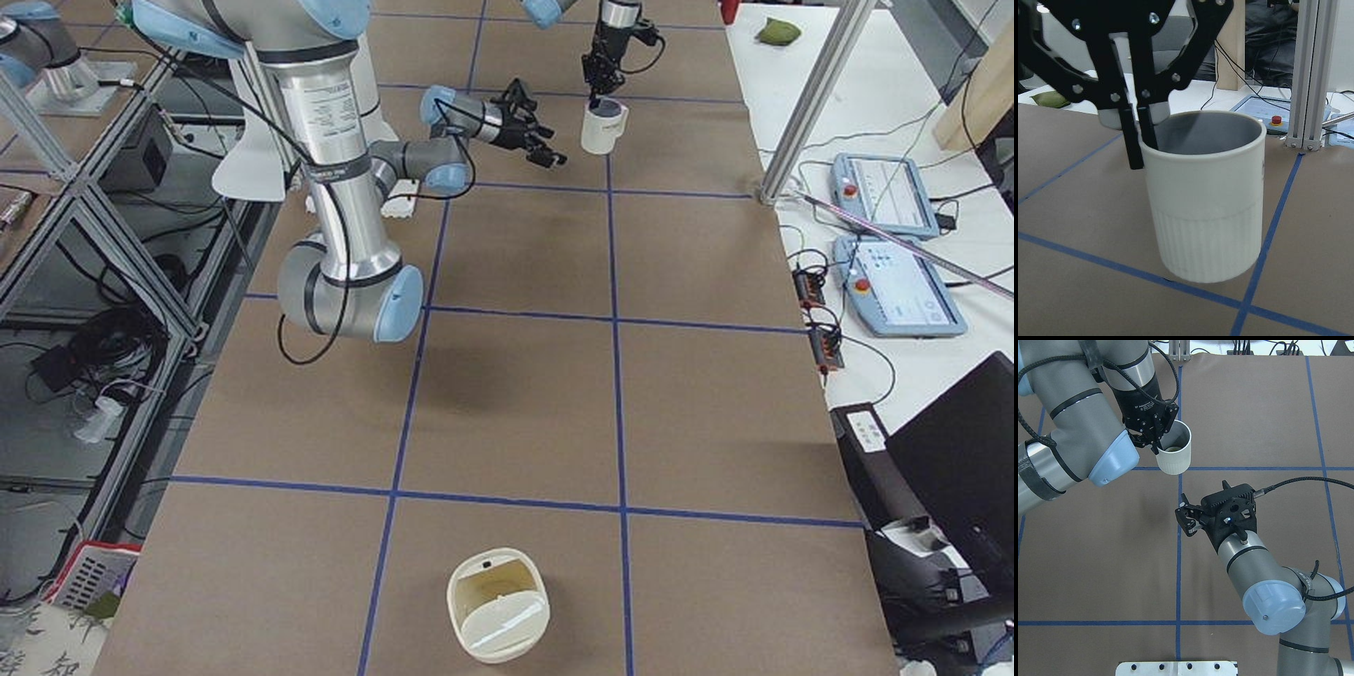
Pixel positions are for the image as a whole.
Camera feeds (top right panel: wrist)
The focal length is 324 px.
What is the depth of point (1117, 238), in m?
0.44
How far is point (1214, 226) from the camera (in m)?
0.21
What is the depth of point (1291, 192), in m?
0.53
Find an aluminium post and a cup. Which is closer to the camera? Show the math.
Aluminium post: at (1309, 70), depth ≈ 56.9 cm
Cup: at (1208, 211), depth ≈ 20.6 cm
Depths: 20.6 < 56.9
Closer: cup
